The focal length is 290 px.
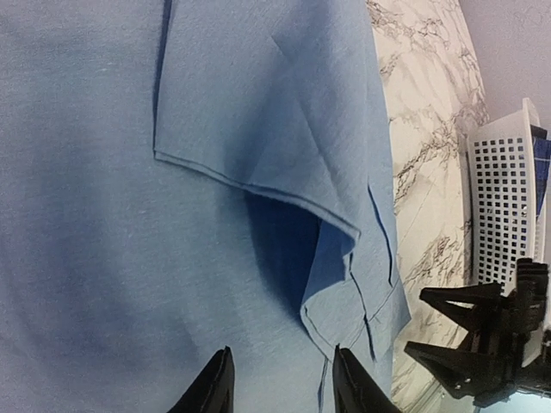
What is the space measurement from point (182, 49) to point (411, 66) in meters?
0.252

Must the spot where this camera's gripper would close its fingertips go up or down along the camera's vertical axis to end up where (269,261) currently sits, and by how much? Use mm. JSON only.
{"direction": "up", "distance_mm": 25}

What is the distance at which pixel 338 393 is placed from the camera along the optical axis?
8.3 centimetres

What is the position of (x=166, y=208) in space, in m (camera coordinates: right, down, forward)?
(-0.054, -0.002, 0.130)

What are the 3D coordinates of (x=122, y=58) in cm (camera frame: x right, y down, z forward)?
(-7.5, -7.3, 11.1)

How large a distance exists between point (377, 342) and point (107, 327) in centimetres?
20.8

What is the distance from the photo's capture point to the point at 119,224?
117 mm

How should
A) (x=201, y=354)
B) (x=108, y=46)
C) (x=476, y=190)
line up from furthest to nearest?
1. (x=476, y=190)
2. (x=201, y=354)
3. (x=108, y=46)

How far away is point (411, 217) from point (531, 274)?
0.133 metres

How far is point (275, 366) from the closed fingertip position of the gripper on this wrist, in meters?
0.091

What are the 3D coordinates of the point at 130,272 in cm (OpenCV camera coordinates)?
(-7.0, 2.8, 12.0)

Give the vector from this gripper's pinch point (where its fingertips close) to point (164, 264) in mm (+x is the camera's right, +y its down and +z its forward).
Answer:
(-56, -28, 37)

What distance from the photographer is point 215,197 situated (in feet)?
0.471

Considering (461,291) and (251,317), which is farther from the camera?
(461,291)

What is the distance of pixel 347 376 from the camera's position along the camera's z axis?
7.2 centimetres

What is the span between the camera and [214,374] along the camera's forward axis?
0.074m

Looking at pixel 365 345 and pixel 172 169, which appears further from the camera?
pixel 365 345

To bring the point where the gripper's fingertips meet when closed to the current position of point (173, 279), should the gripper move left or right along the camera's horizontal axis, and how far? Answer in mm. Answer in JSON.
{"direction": "left", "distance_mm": 53}

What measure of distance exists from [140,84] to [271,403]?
20.9cm

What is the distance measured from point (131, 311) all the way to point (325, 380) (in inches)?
6.21

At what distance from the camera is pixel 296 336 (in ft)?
0.586

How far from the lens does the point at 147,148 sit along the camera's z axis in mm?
123

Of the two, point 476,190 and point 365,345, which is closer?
point 365,345

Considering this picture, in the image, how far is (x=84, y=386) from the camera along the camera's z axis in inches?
4.14

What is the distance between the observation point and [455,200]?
1.089 feet

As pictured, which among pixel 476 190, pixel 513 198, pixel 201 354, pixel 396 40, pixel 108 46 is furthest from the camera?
pixel 476 190

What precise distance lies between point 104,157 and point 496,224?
43.3 cm
